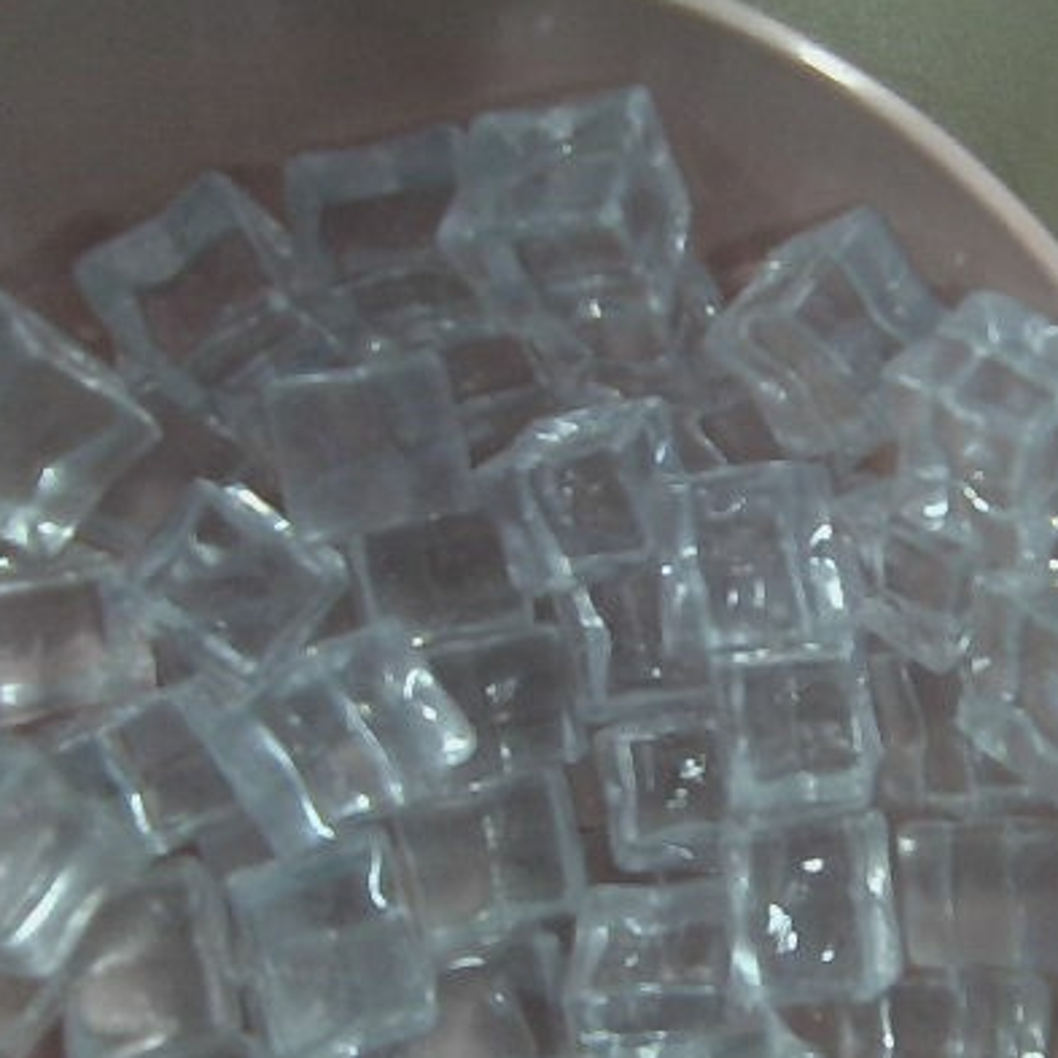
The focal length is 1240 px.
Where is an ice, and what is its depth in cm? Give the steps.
Location: (1008, 892)
Edge pixels: (1012, 817), (1012, 967)
Size in pixels = 967 - 817 = 150 px
Physical size ~ 2.1 cm
Depth = focal length * physical size / size in pixels = 1240 * 2.1 / 150 = 17.4 cm
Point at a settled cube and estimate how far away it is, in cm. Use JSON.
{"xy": [14, 429], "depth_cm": 16.0}
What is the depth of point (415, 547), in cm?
17.5
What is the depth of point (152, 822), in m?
0.168
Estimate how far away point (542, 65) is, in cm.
15.0
